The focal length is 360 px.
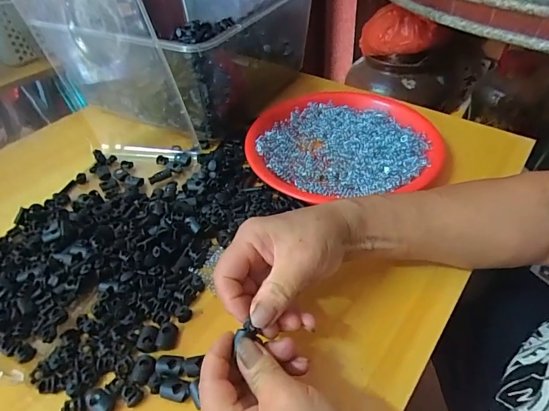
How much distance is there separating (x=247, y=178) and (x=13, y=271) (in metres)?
0.251

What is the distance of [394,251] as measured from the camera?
0.300 metres

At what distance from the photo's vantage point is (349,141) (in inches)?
17.71

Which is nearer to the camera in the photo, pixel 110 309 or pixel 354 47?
pixel 110 309

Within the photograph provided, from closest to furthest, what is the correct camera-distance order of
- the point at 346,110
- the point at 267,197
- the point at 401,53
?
the point at 267,197 < the point at 346,110 < the point at 401,53

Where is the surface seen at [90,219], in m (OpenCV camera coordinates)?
(-0.188, 0.015, 0.370)

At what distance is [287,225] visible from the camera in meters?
0.263

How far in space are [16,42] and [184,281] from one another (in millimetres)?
670

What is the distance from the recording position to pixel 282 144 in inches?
18.15

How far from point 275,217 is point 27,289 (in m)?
0.239

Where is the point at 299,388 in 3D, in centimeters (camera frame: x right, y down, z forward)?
(1.4, 10.4, 20.5)

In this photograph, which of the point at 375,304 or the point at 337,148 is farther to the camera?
the point at 337,148

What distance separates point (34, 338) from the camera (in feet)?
0.971

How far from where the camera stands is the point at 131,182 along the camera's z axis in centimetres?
42.7

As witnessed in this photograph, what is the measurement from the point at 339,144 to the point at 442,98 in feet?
3.336

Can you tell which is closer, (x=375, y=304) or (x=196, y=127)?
(x=375, y=304)

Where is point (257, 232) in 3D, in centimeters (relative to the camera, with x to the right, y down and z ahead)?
(-1.2, 1.9, 26.2)

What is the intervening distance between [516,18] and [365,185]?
1.479ft

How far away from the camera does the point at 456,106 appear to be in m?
1.285

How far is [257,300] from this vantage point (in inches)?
9.67

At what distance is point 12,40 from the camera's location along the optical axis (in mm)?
689

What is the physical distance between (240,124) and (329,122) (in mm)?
121

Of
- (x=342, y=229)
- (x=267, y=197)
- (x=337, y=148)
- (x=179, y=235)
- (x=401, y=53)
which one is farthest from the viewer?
(x=401, y=53)
